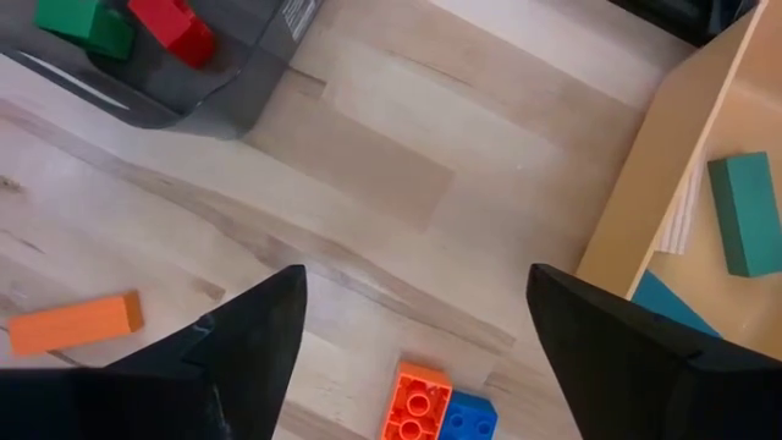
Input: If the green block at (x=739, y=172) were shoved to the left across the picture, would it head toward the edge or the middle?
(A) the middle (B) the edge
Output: (A) the middle
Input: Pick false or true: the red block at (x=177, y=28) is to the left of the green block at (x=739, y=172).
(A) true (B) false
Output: (A) true
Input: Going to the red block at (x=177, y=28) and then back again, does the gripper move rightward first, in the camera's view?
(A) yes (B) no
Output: (B) no
